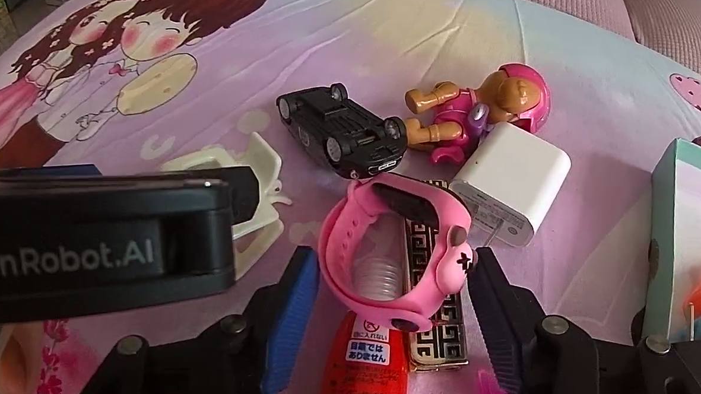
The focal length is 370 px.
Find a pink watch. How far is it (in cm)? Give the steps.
Location: (414, 199)
Edges: (360, 316), (430, 184)
Size in pixels = √((430 − 360)² + (316 − 184)²) = 149 px
True size ≈ 4.7 cm
Depth = focal length × true size ÷ size in pixels = 370 × 4.7 ÷ 149 = 11.7 cm
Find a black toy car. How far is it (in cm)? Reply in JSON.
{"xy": [361, 145], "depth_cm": 14.6}
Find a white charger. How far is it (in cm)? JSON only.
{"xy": [509, 183], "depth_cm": 14.5}
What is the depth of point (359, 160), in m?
0.140
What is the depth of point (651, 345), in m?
0.061
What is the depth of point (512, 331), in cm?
7.4
